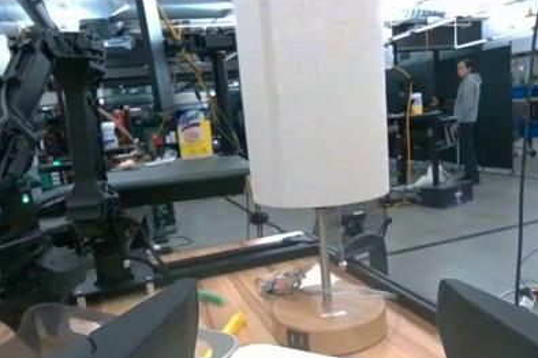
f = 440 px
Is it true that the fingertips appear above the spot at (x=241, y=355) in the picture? Yes.
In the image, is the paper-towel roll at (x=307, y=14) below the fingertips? No.
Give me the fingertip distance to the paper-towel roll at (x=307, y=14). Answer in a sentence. The straight-line distance between the gripper tips and the paper-towel roll at (x=307, y=14) is 34.4 cm.
